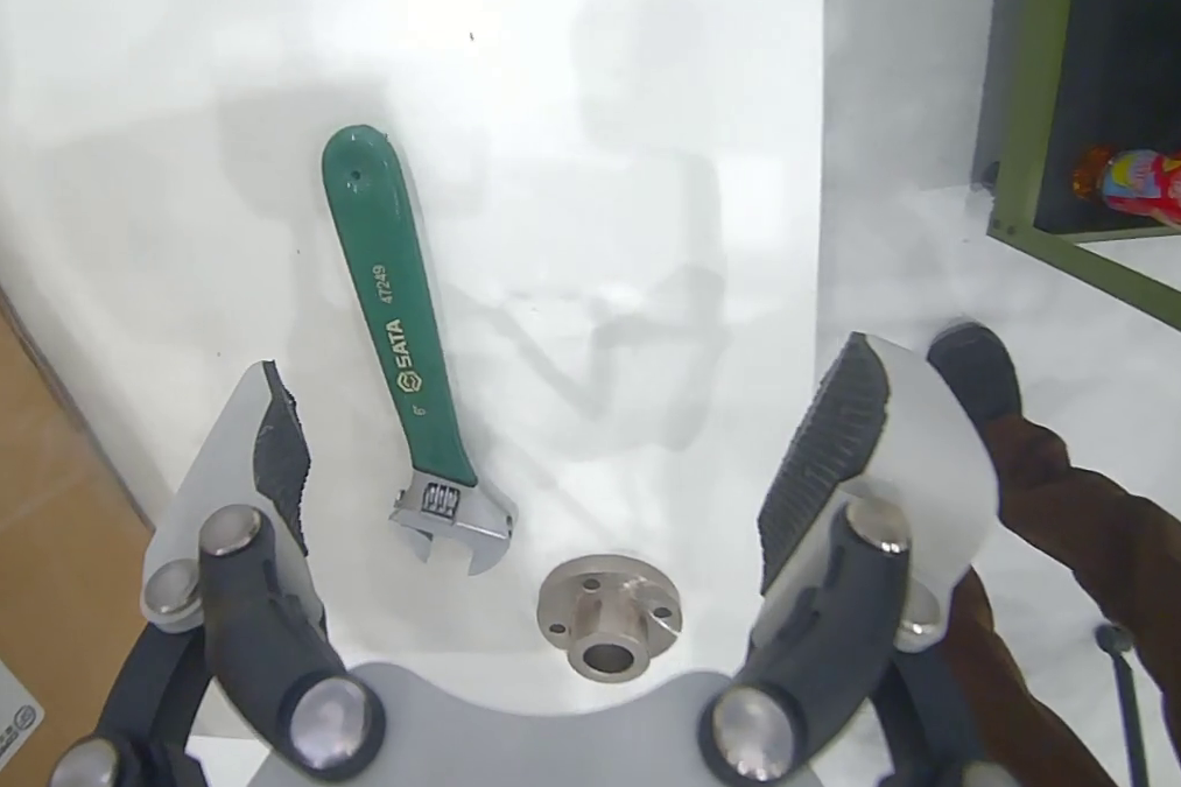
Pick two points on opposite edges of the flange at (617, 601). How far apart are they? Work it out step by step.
Physical span ≈ 4.4 cm
Endpoints: (566, 653), (652, 567)
Apparent span = √((652 - 566)² + (653 - 567)²) = 122 px
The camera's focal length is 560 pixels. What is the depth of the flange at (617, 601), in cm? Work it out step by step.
Distance = focal length · physical span / apparent span = 560 · 4.4 / 122 = 20.2 cm
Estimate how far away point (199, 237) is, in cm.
16.1
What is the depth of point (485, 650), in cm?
23.8
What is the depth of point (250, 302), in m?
0.170
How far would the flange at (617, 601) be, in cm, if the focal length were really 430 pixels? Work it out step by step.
Distance = focal length · physical span / apparent span = 430 · 4.4 / 122 = 15.5 cm
